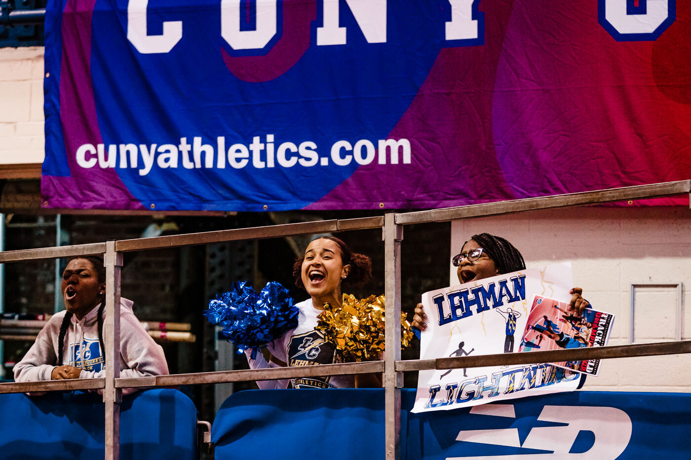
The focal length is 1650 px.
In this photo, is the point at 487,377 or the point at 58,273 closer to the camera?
the point at 487,377

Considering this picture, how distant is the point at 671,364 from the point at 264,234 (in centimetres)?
355

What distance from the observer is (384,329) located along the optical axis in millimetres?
7102

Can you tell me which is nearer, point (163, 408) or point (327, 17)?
point (163, 408)

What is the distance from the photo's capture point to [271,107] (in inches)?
405

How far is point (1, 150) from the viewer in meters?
11.5

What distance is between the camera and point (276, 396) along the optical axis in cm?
702

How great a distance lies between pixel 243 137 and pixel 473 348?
14.1 feet

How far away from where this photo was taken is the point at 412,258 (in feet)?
39.4

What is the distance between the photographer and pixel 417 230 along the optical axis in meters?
11.9

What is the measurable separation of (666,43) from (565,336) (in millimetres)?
3846

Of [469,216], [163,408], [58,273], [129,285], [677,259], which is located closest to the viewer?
[469,216]

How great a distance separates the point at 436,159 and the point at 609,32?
1250mm

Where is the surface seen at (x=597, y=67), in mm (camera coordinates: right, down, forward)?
(1459, -943, 9562)

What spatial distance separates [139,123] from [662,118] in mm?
3327

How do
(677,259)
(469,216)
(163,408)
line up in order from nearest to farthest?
(469,216) → (163,408) → (677,259)

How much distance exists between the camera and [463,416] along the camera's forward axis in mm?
6391

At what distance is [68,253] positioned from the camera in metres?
7.32

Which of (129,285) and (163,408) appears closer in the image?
(163,408)

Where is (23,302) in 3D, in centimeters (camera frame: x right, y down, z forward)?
(-289, 65, 1480)

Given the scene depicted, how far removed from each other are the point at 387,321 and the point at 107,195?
4.64m

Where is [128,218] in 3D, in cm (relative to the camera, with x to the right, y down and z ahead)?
(-197, -11, 1495)

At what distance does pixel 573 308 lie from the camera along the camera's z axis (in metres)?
6.00
